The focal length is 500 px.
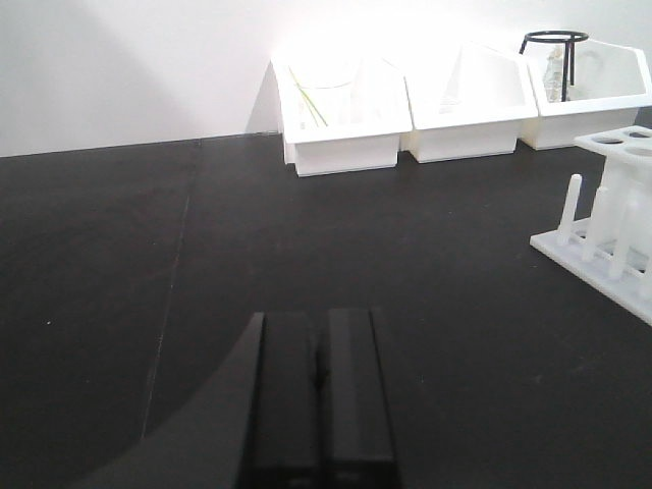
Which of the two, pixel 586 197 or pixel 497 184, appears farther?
pixel 497 184

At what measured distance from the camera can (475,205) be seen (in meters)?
0.541

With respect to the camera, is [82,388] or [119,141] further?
[119,141]

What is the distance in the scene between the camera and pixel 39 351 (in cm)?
37.4

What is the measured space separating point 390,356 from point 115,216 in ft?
1.765

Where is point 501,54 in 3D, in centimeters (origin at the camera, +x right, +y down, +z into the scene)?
(24.9, -22.5, 67.6)

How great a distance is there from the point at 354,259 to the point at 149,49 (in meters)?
0.492

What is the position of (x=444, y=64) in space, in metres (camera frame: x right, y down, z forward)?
(0.207, -0.253, 0.805)

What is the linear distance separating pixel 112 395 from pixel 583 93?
0.737 m

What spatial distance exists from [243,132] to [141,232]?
335mm

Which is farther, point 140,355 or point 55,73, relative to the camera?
point 55,73

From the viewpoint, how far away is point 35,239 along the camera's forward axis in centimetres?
53.4

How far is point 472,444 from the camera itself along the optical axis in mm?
204

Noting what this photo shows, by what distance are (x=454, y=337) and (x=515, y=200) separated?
24.4 centimetres

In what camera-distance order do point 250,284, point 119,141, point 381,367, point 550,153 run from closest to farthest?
1. point 381,367
2. point 250,284
3. point 550,153
4. point 119,141

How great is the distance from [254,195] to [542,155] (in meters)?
0.374

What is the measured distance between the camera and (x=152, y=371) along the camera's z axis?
1.145 ft

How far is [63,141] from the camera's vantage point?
789mm

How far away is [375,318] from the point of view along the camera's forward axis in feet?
0.349

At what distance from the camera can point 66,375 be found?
1.149 feet

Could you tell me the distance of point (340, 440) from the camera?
7.4 cm

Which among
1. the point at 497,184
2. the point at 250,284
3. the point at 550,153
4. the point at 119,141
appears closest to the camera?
the point at 250,284

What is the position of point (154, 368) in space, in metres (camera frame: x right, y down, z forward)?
(-0.112, 0.102, 0.352)
